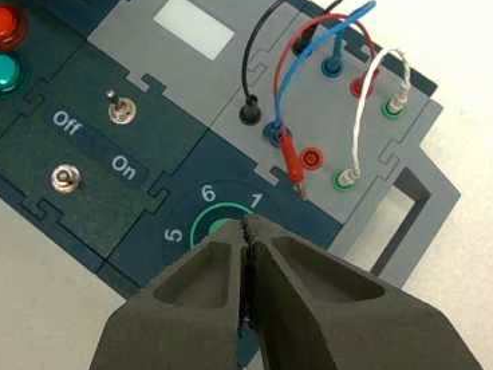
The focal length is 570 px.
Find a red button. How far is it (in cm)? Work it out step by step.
Pixel: (0, 22)
Opposite edges: (2, 6), (2, 50)
Span in the image = 50 − 6 = 44 px
Physical span ≈ 2.8 cm
Distance from the camera = focal length × physical span ÷ span in the image = 570 × 2.8 ÷ 44 = 36.3 cm
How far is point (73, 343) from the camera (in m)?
0.399
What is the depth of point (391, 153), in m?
0.343
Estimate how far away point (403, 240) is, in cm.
33.2
